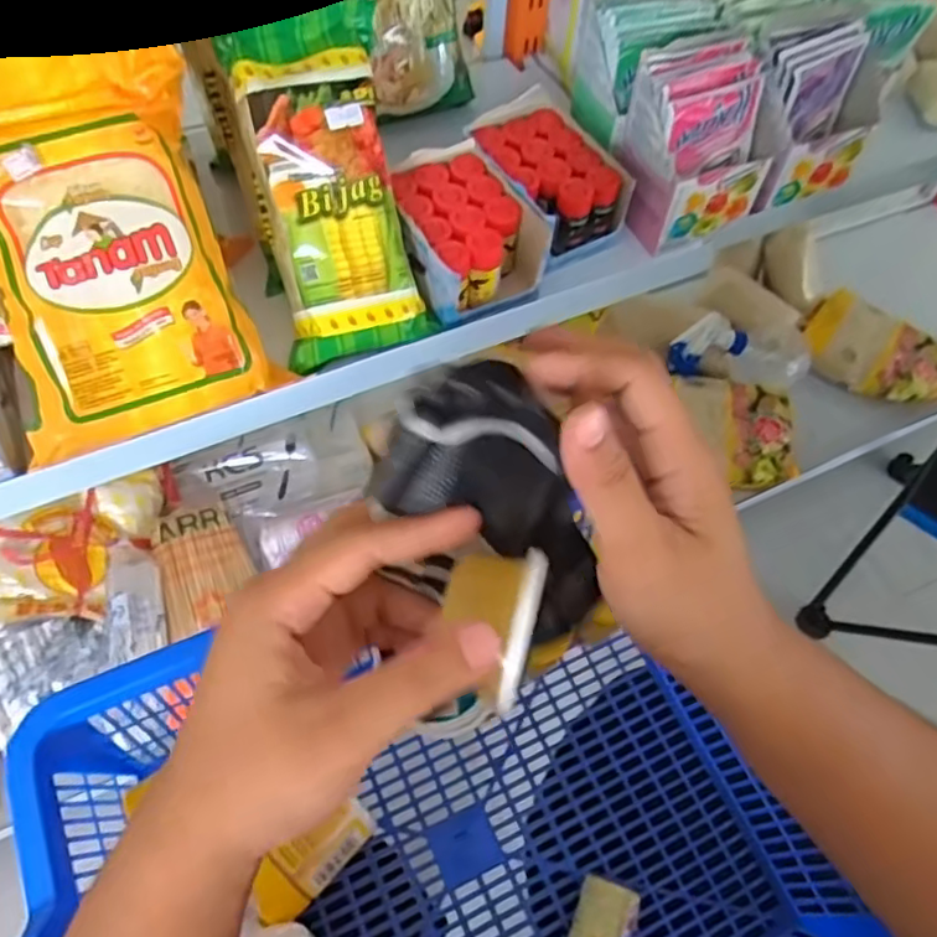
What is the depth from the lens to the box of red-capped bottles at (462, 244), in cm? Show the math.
Edge pixels: (445, 148), (499, 309)
Physical size across the line of sight ≈ 11.7 cm
Size in pixels = √((499 - 445)² + (309 - 148)²) = 170 px
Focal length ≈ 740 px
Depth = focal length · physical size / size in pixels = 740 · 11.7 / 170 = 50.9 cm
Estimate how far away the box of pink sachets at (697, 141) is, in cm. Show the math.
Edge pixels: (697, 36), (697, 240)
Physical size across the line of sight ≈ 14.3 cm
Size in pixels = 240 - 36 = 204 px
Depth = focal length · physical size / size in pixels = 740 · 14.3 / 204 = 51.9 cm
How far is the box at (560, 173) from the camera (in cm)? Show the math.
Edge pixels: (505, 103), (603, 243)
Physical size across the line of sight ≈ 12.3 cm
Size in pixels = √((603 - 505)² + (243 - 103)²) = 171 px
Depth = focal length · physical size / size in pixels = 740 · 12.3 / 171 = 53.2 cm
